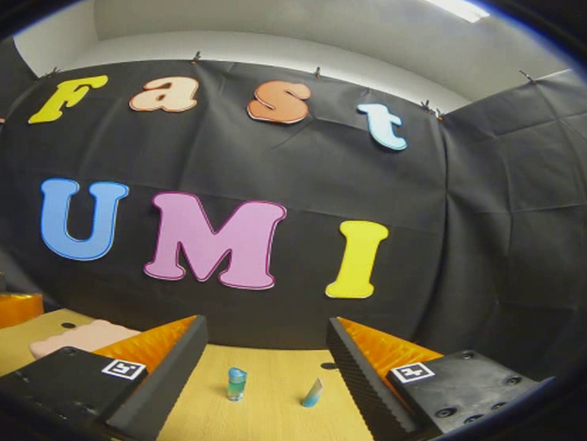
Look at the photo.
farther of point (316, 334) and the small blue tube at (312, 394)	point (316, 334)
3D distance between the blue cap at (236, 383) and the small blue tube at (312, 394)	19.0 cm
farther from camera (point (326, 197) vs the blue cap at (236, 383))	point (326, 197)
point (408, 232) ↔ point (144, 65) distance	122.1 cm
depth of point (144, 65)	65.5 cm
